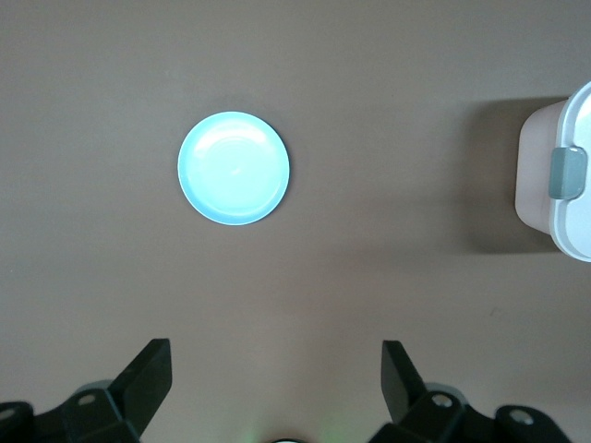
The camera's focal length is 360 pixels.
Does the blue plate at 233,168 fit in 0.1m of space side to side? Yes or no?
no
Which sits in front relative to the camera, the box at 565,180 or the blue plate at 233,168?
the box
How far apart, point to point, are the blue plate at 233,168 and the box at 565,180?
18.5in
